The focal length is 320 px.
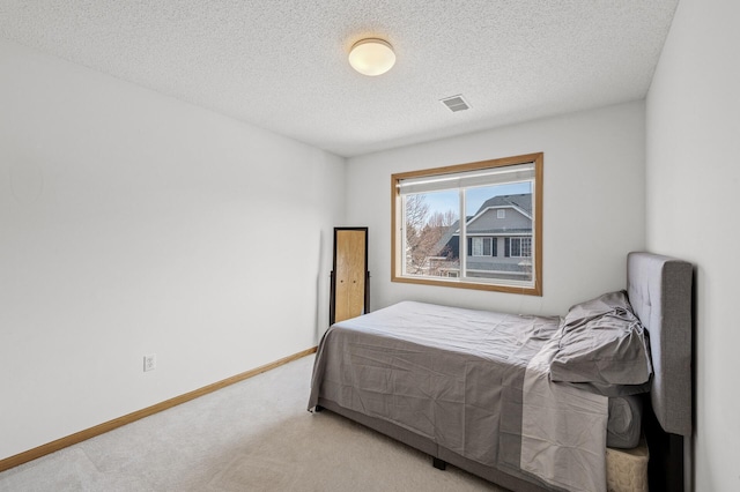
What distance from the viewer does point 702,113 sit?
4.06ft

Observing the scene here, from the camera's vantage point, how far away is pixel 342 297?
12.7 ft

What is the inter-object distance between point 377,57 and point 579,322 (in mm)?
2052

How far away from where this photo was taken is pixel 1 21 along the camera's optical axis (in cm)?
175

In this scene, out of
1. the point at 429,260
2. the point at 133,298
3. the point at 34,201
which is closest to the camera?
the point at 34,201

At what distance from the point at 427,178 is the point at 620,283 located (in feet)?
6.80

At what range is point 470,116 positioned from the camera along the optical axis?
296 centimetres

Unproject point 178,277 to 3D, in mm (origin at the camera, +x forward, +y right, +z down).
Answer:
(2688, -1593, 265)

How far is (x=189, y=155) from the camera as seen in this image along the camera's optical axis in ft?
9.02

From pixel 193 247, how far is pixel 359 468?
2141 millimetres

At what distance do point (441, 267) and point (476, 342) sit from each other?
5.40 ft

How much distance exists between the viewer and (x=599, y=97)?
2.55 m

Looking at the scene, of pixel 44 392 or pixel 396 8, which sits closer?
pixel 396 8

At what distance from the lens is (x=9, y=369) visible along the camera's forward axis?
6.23 feet

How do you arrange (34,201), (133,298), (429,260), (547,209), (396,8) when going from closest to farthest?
1. (396,8)
2. (34,201)
3. (133,298)
4. (547,209)
5. (429,260)

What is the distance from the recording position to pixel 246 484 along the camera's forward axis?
176 cm

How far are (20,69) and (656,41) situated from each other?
3.74 meters

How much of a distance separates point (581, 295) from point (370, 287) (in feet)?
7.38

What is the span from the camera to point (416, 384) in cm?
204

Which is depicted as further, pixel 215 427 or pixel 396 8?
pixel 215 427

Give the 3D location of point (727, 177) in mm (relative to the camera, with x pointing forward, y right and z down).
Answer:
(1013, 1123, -216)

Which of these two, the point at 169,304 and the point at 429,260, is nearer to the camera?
the point at 169,304

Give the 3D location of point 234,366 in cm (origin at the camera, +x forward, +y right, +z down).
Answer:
(309, -130, 116)
